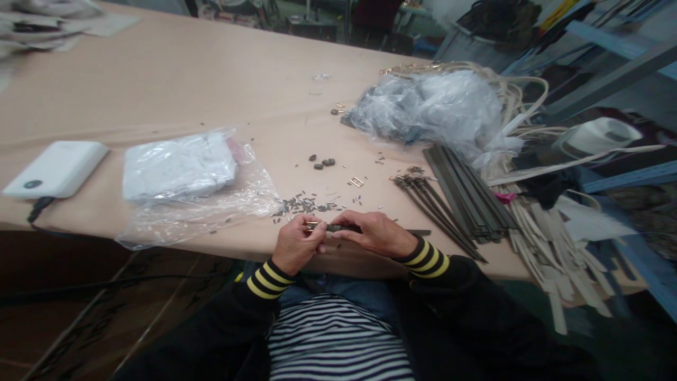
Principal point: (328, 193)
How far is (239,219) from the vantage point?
0.967ft

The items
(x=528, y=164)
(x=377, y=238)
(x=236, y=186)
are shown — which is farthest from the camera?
(x=528, y=164)

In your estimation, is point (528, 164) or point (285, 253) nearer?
point (285, 253)

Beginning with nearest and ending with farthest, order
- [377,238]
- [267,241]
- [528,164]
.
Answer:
[377,238] < [267,241] < [528,164]

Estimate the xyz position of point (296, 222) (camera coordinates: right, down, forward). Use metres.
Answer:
(-0.046, 0.056, 0.244)

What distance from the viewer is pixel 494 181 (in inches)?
14.59

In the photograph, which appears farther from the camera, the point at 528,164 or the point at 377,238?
the point at 528,164

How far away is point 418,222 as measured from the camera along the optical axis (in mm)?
333

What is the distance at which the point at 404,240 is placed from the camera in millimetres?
200

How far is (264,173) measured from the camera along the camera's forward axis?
35.2 cm

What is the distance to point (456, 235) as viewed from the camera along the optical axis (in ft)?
1.059

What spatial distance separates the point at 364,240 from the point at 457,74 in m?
0.711

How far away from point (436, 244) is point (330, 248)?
0.205m

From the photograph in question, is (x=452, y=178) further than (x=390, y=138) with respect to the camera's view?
No

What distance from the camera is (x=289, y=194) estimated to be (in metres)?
0.334

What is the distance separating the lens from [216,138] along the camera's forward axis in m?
0.333

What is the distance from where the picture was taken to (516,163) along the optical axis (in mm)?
370

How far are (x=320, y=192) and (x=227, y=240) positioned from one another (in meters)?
0.196

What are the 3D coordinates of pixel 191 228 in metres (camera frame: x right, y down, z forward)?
(-0.229, 0.078, 0.282)

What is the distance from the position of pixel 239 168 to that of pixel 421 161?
17.40 inches

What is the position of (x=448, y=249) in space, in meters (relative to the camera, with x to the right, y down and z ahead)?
(0.226, 0.141, 0.315)

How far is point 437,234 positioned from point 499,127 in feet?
1.218

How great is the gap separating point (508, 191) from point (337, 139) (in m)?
0.415
